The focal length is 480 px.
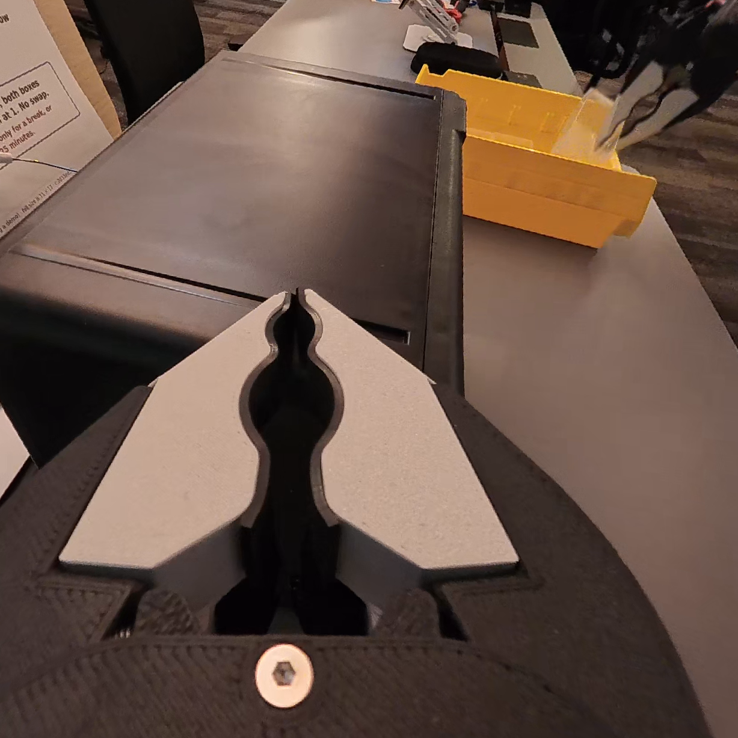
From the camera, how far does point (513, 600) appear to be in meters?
0.066

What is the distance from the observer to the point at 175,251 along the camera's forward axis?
0.159 metres

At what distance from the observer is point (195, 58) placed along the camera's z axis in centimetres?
104.5

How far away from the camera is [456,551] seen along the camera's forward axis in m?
0.070

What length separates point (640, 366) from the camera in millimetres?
507

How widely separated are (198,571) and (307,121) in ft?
0.772

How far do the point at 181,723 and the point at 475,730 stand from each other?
0.028m

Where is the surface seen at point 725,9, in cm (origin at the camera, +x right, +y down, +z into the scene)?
(31.7, -32.8, 47.2)

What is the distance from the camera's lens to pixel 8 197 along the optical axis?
0.782 feet

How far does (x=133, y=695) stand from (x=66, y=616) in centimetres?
1.6

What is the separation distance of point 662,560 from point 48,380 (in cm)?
40.1

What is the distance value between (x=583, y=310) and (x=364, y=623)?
40.2 centimetres

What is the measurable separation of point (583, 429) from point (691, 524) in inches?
3.66

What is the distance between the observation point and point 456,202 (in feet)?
0.713

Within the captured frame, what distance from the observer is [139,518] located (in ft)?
0.222

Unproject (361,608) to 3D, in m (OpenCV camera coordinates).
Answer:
(-0.008, 0.133, 0.283)

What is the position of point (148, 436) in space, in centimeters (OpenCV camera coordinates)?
(-3.9, 1.2, 8.1)

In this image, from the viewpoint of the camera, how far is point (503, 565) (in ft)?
0.228
